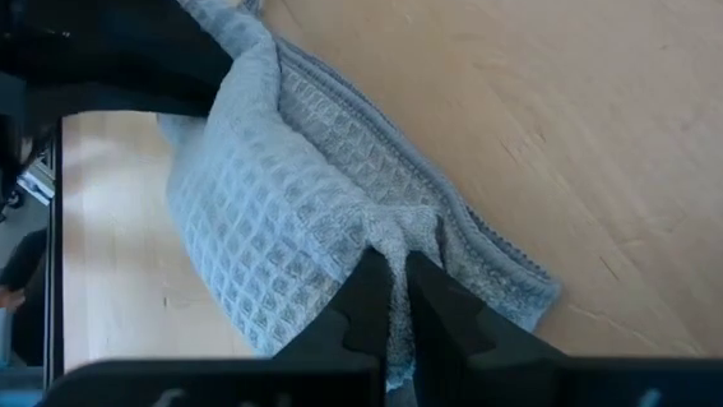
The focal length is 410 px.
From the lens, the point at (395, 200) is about 5.2in away.
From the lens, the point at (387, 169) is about 5.4in away.
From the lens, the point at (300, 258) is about 4.8in away.
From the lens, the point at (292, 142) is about 5.6in away.
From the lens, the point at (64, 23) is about 5.9in away.
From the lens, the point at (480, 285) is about 4.5in away.
